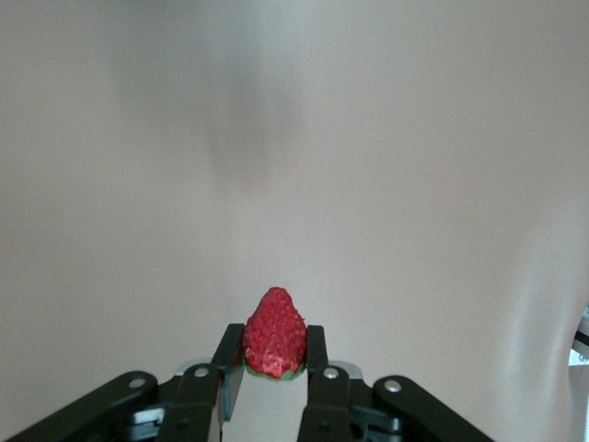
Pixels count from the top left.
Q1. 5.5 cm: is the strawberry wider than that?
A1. No

